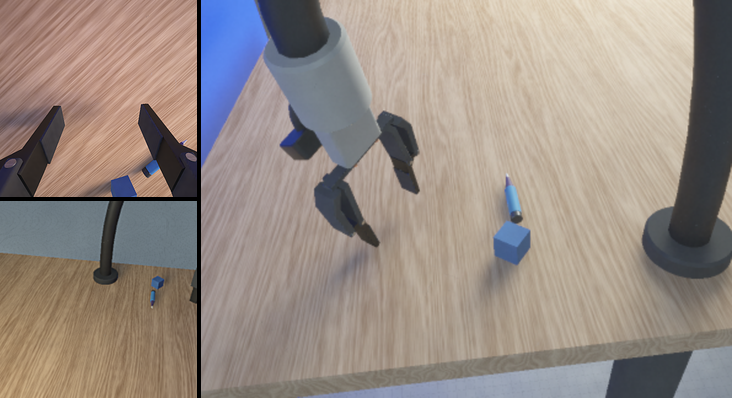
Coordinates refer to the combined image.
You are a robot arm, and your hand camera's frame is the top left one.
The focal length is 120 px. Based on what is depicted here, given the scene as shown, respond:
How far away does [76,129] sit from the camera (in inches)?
5.17

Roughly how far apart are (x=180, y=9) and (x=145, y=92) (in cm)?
8.3

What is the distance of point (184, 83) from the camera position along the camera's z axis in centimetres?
14.2

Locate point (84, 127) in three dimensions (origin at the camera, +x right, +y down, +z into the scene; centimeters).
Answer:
(-1.6, 3.2, 13.3)

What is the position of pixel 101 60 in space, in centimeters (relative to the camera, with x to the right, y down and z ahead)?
(0.3, -3.5, 10.8)

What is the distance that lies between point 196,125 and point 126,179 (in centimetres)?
14.1

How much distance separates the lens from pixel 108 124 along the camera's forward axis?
0.457ft

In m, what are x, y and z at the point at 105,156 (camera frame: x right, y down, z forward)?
(0.009, 0.079, 0.159)

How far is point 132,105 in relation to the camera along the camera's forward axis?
13.7 cm

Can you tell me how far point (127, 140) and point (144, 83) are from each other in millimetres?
80

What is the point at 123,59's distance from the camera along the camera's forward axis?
113mm

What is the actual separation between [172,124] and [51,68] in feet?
0.566

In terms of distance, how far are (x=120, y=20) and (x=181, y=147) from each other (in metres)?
0.104

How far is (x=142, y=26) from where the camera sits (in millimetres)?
105

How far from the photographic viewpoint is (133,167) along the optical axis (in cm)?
18.4

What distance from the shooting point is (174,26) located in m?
0.111

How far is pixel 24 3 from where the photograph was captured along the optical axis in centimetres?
8.2
